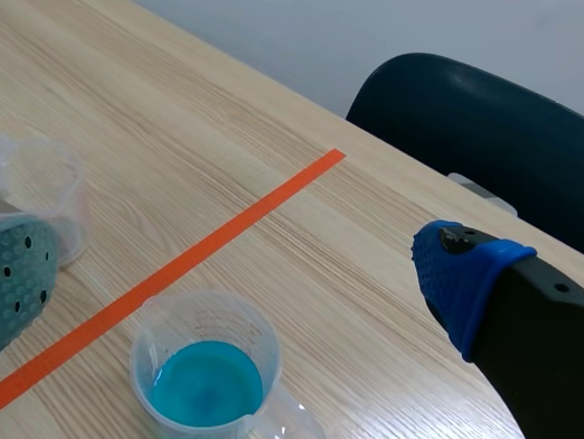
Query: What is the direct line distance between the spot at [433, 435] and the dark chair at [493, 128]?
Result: 413 mm or so.
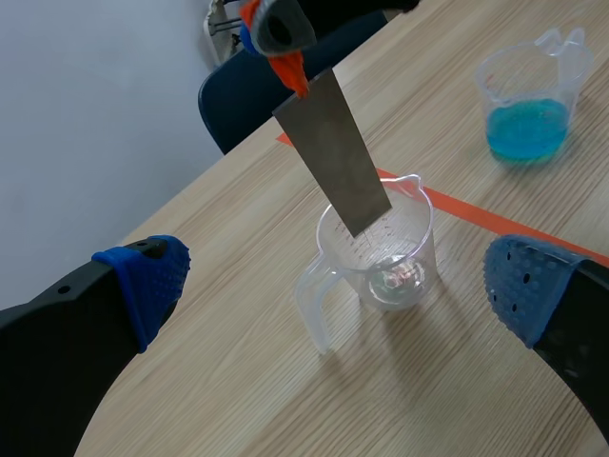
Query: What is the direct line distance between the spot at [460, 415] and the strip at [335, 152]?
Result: 204 mm or so.
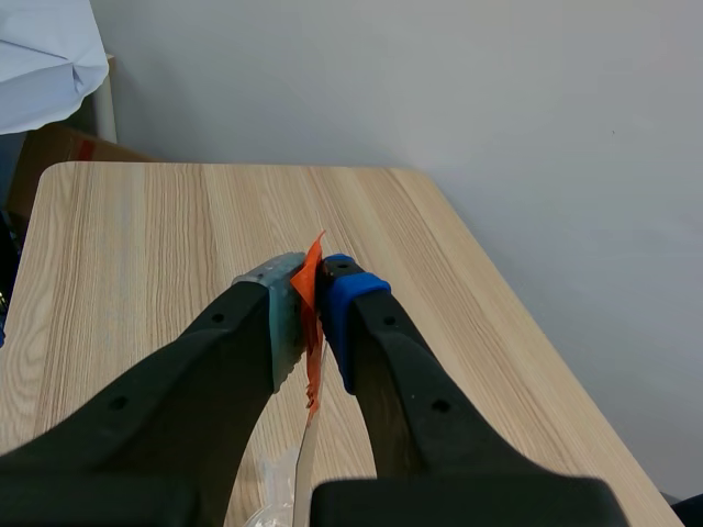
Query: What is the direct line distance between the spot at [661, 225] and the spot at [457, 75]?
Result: 433 mm or so.
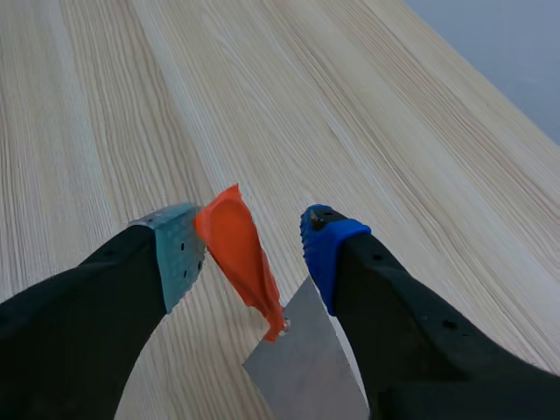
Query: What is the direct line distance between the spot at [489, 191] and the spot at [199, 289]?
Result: 298 mm or so.
